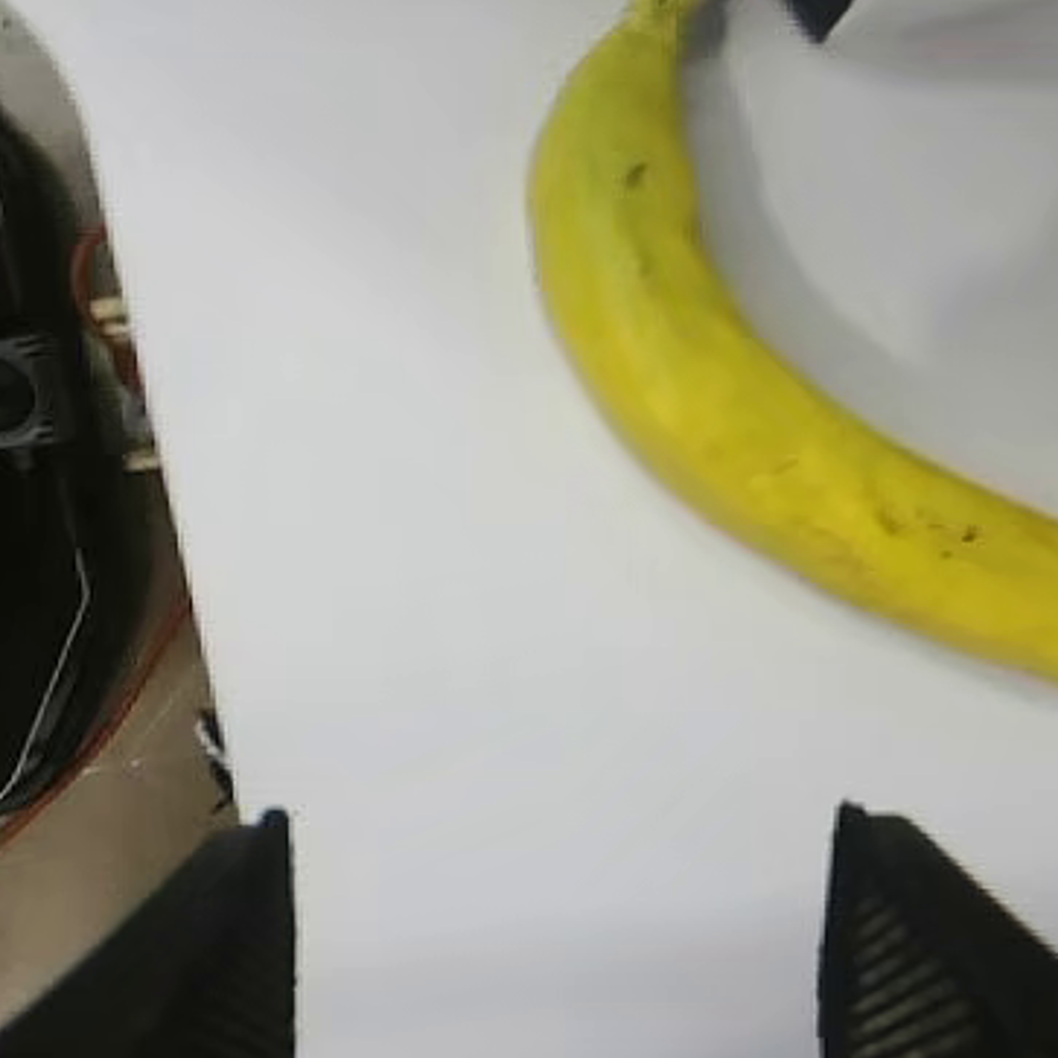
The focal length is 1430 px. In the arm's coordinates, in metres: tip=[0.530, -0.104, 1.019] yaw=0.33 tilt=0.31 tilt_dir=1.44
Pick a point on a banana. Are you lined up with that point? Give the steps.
Banana: at (899, 534)
Going straight down, the gripper lands at: (408, 583)
Gap right in the picture ~ 0.104 m
Gap up in the picture ~ 0.014 m
Picture right, in the arm's axes = (cos(yaw), sin(yaw)) = (cos(0.33), sin(0.33)) = (0.946, 0.324)
Picture up, in the arm's axes = (-sin(yaw), cos(yaw)) = (-0.324, 0.946)
Move = gap right * picture right + gap up * picture up = 0.104 * (0.946, 0.324) + 0.014 * (-0.324, 0.946) = (0.094, 0.047) m
Goal = tip + move = (0.530, -0.104) + (0.094, 0.047) = (0.624, -0.057) m
Length of the move = sqrt(0.094**2 + 0.047**2) = 0.105 m
Lined up (within 0.02 m)? 0.105 >= 0.02, so no
